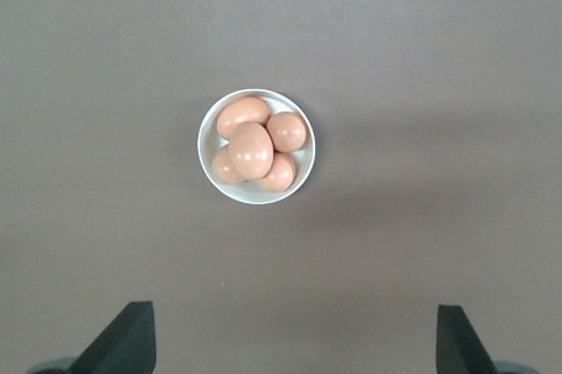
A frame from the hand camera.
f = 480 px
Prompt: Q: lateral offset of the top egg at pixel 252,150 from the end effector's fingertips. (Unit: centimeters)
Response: 6.4 centimeters left

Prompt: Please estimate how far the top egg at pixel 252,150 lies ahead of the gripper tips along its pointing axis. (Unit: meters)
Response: Roughly 0.306 meters

